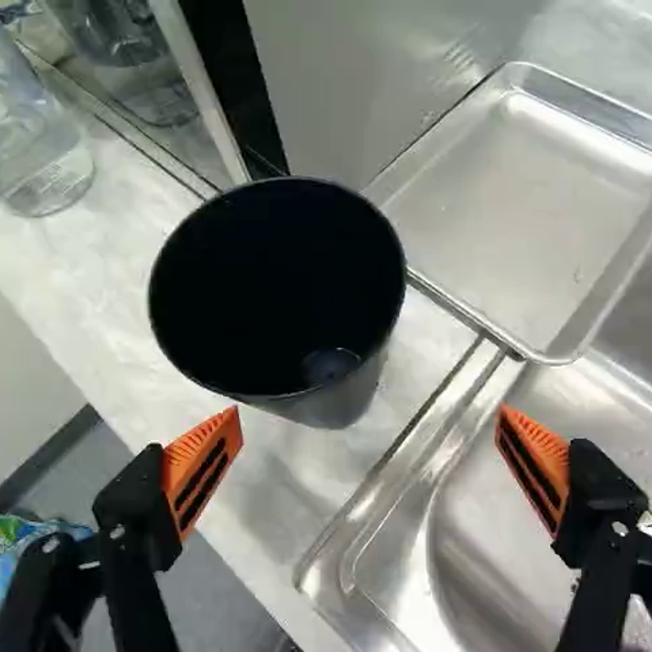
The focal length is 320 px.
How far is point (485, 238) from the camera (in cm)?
30.8
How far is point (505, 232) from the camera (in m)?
0.311
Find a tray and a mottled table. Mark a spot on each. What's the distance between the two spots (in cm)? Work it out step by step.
Tray: at (530, 203), depth ≈ 32.3 cm
Mottled table: at (277, 497), depth ≈ 24.0 cm
Offset in the image plane ≈ 34.6 cm
Depth offset = 32.3 − 24.0 = 8.3 cm
Distance = √(offset in the image plane² + depth offset²) = √(34.6² + 8.3²) = 35.6 cm
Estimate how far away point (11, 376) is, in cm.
79.6
